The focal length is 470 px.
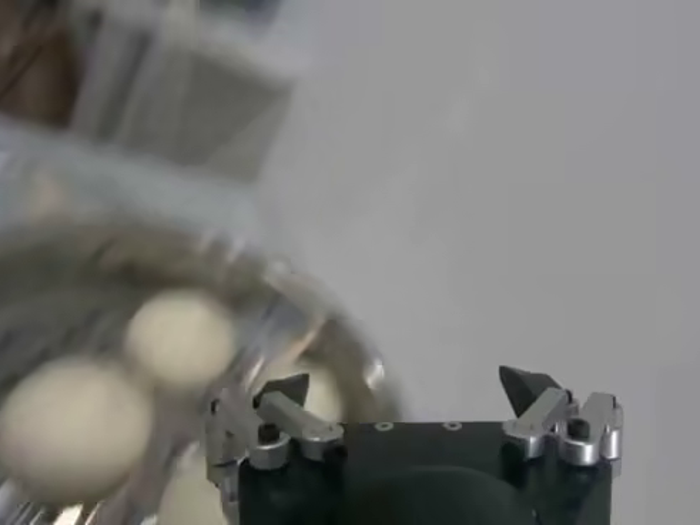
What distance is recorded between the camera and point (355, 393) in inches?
15.06

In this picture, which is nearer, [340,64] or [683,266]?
[683,266]

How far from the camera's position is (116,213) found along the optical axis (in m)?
0.668

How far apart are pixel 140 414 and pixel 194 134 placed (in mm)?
1012

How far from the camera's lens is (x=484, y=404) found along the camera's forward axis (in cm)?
52.6

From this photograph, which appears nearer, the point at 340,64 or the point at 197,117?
the point at 340,64

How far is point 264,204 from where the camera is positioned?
2.938 feet

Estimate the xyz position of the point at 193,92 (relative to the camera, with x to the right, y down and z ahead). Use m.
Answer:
(-0.395, -0.430, 1.225)

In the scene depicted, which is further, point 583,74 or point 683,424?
point 583,74

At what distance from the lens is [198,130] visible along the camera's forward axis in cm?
117.0

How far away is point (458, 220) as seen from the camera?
59.4 cm

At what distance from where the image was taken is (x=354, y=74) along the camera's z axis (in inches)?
30.86

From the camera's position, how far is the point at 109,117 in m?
1.428

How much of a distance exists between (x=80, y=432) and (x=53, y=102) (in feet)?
5.025

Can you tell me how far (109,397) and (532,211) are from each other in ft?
1.460

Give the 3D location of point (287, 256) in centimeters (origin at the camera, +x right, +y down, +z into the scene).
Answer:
(-10.5, -1.0, 80.9)

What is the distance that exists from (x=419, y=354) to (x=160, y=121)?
3.597 feet

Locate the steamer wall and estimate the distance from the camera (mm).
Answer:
(10, 270), 299 mm
